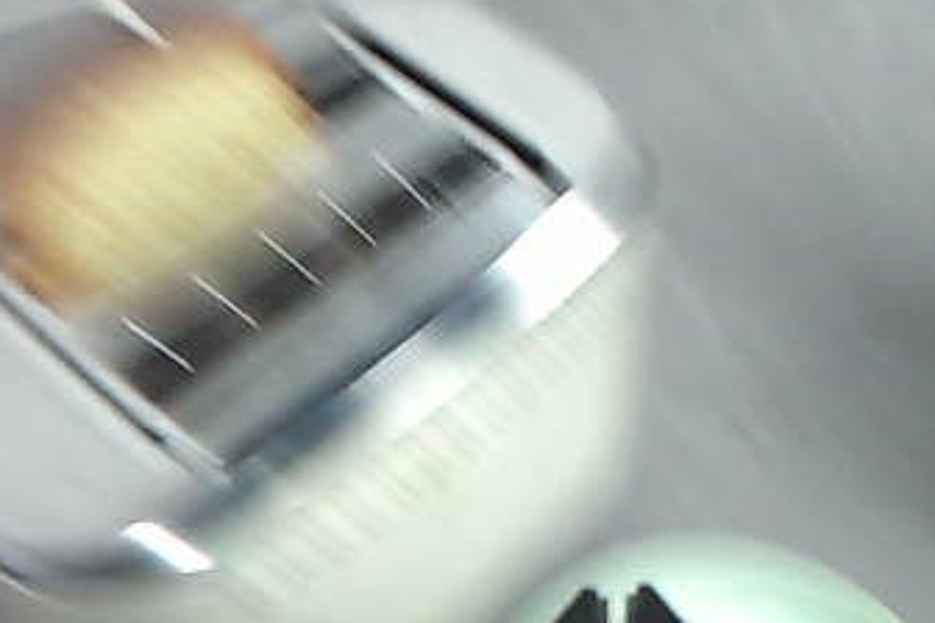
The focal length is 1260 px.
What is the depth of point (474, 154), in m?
0.43
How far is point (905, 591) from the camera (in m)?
0.54
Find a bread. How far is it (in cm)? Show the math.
Pixel: (148, 151)
Edge pixels: (1, 253), (279, 68)
Apparent span = √((279 - 1)² + (253 - 68)²) = 334 px
True span ≈ 10.2 cm
Depth = focal length × true span / apparent span = 1260 × 10.2 / 334 = 38.5 cm
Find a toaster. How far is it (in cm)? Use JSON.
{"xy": [237, 513], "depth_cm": 34.0}
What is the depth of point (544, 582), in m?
0.53
